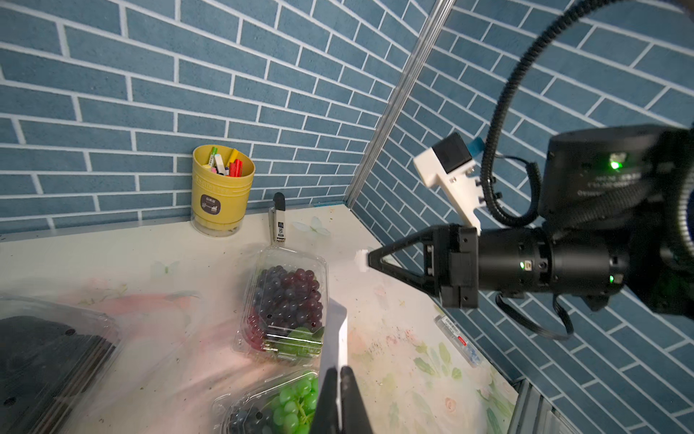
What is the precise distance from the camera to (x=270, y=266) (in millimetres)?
479

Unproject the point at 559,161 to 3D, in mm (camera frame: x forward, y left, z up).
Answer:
(178, -161, 49)

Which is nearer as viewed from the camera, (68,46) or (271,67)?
(68,46)

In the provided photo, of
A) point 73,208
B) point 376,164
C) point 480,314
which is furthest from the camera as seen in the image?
point 376,164

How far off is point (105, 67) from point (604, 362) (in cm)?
105.0

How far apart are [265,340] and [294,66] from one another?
0.509 metres

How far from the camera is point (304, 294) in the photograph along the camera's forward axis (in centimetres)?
44.0

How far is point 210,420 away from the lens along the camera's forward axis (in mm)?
325

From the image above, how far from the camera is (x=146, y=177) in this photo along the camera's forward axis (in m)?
0.476

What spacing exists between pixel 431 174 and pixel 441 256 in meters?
0.070

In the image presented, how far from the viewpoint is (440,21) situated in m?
0.655

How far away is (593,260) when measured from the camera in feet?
0.600

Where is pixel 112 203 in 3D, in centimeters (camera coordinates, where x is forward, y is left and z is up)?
(46.8, 43.6, 5.4)

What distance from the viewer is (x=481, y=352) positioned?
2.305 ft

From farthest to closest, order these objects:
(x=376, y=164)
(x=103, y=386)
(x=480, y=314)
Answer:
(x=376, y=164), (x=480, y=314), (x=103, y=386)

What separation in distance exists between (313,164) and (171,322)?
0.518m

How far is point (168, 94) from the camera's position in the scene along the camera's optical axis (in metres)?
0.417

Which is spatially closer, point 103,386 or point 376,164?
point 103,386

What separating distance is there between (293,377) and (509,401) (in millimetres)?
555

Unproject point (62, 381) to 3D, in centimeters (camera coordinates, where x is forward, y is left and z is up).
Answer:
(24.7, 28.3, -14.1)

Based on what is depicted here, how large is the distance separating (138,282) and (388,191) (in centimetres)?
69.9

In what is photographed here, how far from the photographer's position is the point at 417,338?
0.587 metres

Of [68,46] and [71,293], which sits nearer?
[68,46]
